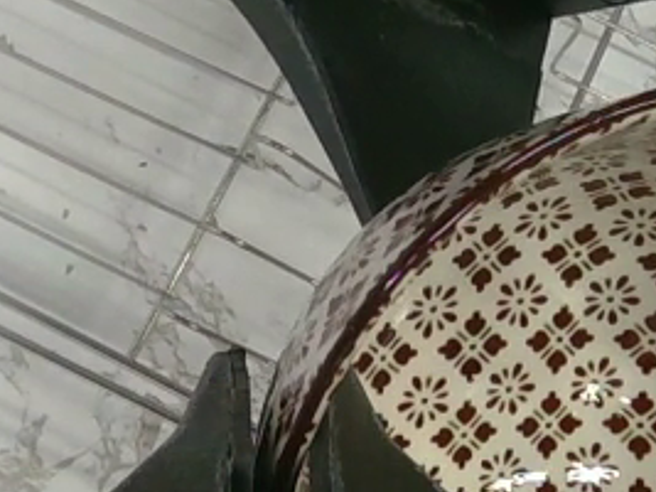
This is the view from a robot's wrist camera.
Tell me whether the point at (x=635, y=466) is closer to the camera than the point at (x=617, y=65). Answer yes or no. yes
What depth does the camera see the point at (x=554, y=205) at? 6.2 inches
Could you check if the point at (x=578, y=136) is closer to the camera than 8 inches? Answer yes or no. yes
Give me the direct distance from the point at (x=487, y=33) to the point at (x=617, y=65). 9.5 inches
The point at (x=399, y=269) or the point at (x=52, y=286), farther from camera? the point at (x=52, y=286)
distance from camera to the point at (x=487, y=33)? 7.8 inches
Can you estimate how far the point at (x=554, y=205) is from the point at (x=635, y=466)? 2.1 inches
